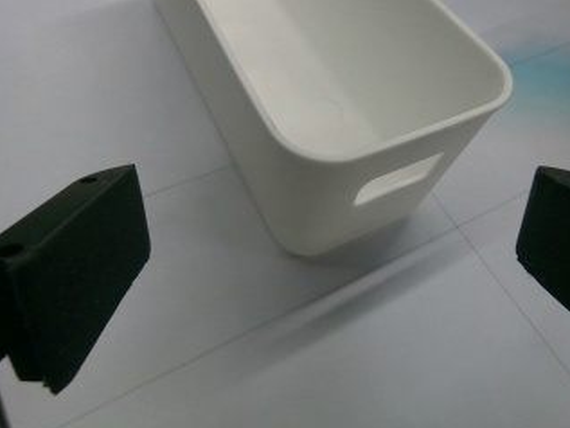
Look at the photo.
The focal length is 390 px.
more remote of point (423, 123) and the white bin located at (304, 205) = Point (423, 123).
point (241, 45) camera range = 28.4 cm.
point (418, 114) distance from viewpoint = 19.9 cm.
